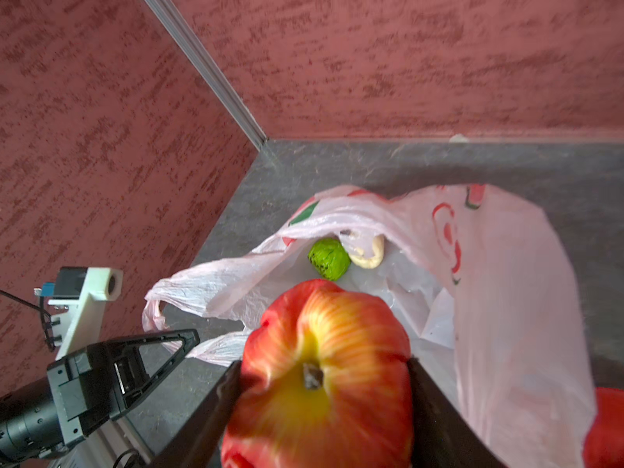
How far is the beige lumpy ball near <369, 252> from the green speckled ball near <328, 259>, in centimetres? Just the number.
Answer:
7.3
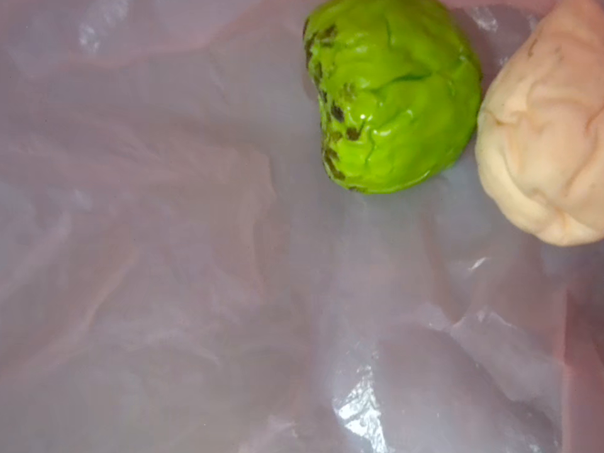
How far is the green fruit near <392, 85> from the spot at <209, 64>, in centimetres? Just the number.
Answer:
12.2
